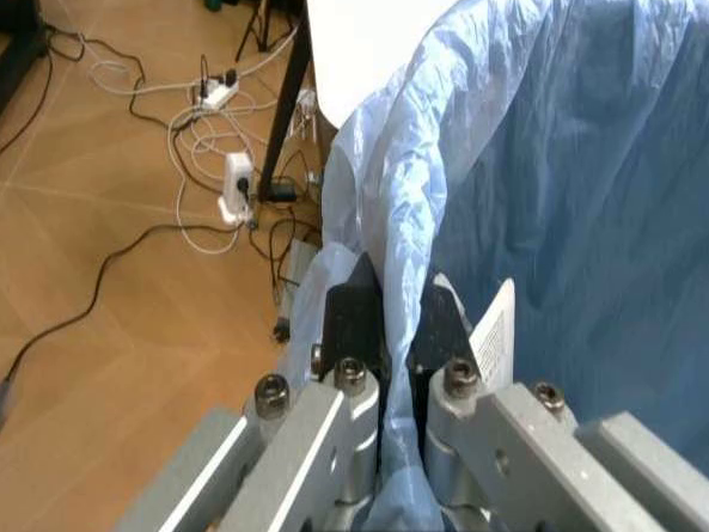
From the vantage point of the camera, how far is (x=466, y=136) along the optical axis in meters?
0.16

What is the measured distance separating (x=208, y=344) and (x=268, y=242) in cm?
34.6

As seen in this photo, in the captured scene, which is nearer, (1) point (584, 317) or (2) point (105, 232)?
(1) point (584, 317)

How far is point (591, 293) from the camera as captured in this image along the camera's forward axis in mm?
213

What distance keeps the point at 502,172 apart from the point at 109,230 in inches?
45.44

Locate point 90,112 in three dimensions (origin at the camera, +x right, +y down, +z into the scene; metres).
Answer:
(-0.893, -0.388, 1.287)

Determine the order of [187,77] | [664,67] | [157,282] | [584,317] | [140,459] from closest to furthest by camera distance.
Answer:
[664,67]
[584,317]
[140,459]
[157,282]
[187,77]

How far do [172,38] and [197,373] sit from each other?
1.30 meters

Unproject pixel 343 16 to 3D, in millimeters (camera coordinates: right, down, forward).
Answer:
(-10, -168, 348)

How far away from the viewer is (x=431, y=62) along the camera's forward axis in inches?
5.15

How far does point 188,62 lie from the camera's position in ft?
5.37

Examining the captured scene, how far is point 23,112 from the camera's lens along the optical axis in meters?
1.19

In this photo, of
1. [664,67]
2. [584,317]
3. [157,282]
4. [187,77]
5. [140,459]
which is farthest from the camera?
[187,77]

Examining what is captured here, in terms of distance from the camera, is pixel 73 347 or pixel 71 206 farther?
pixel 71 206

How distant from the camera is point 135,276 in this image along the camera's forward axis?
1.01 meters

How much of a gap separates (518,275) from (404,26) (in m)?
0.25

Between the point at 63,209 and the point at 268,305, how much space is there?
59.5 centimetres

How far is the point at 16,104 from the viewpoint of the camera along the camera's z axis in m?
1.20

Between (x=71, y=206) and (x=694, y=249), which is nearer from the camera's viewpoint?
(x=694, y=249)

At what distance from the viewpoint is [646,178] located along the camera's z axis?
0.18m

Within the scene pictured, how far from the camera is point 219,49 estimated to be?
1.78 metres

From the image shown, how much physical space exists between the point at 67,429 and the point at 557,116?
3.129 feet

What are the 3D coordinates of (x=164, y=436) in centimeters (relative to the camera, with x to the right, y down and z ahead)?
(-41.5, 28.0, 82.6)
